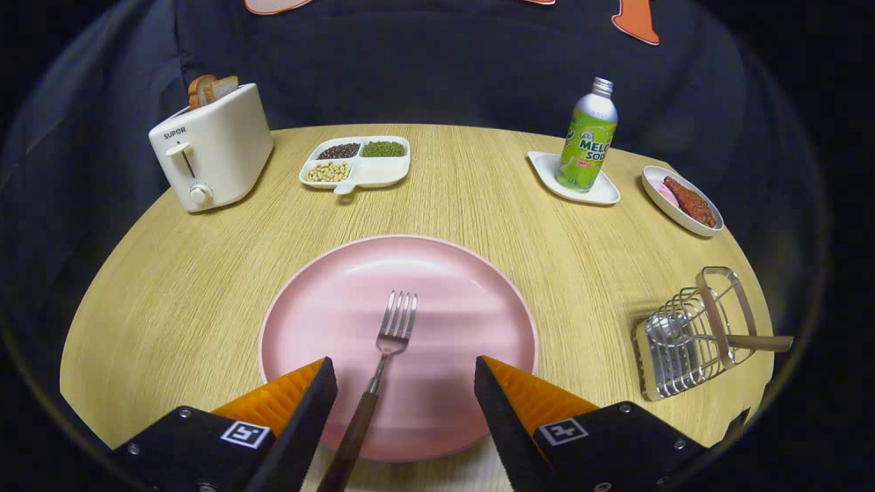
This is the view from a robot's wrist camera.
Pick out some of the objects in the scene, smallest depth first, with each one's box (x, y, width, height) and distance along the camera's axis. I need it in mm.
1. pink plate: [259, 235, 278, 227], 163 mm
2. bread slice: [188, 75, 28, 34], 255 mm
3. white toaster: [149, 83, 124, 130], 269 mm
4. green soda bottle: [556, 77, 62, 115], 272 mm
5. white divided tray: [299, 135, 112, 60], 356 mm

